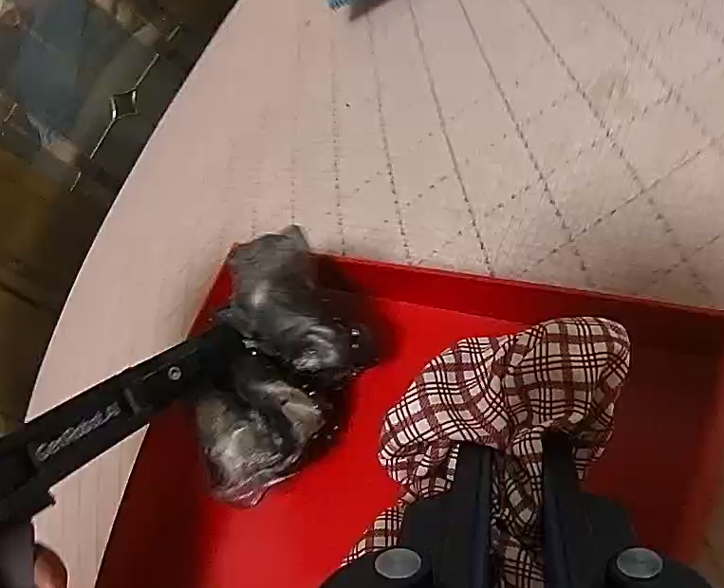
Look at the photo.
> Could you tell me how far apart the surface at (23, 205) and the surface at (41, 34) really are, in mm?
278 mm
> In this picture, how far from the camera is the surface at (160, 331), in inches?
15.2 in
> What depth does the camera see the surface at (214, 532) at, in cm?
25.6 cm
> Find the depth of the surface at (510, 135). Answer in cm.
25.1 cm
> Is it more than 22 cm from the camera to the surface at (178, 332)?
yes
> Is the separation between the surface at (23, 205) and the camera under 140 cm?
yes
